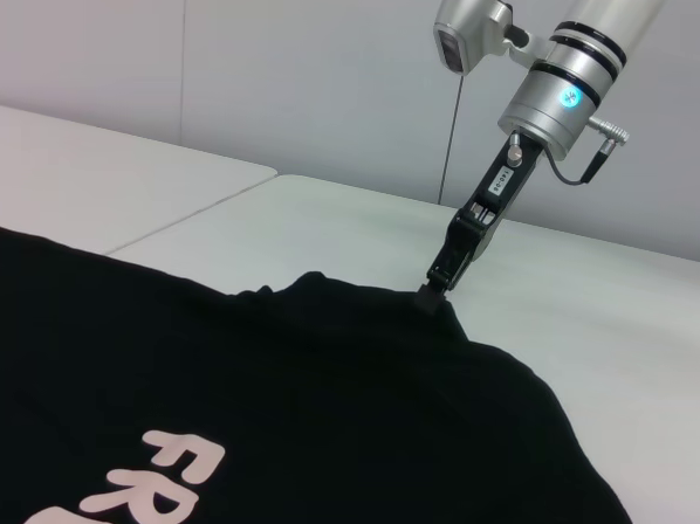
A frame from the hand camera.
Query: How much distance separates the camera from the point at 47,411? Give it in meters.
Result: 0.385
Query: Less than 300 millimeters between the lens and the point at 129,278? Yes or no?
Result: No.
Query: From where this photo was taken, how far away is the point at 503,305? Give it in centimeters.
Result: 59.6
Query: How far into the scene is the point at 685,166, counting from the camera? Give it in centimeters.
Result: 75.9
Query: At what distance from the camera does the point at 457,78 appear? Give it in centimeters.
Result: 79.5
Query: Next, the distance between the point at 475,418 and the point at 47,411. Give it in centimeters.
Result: 24.0
